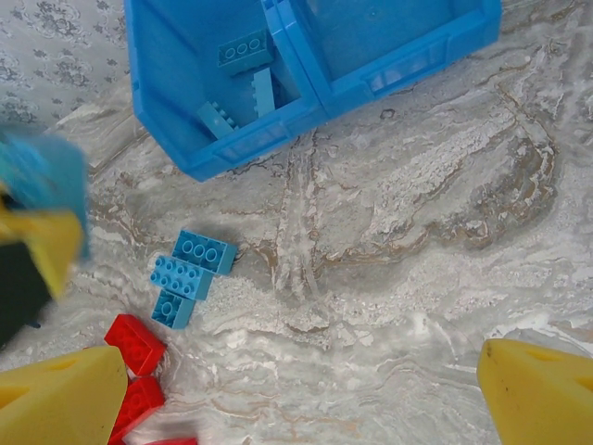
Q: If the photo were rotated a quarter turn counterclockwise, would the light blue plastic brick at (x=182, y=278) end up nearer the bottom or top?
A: Bottom.
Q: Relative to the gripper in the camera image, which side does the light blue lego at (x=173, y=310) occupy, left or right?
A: Left.
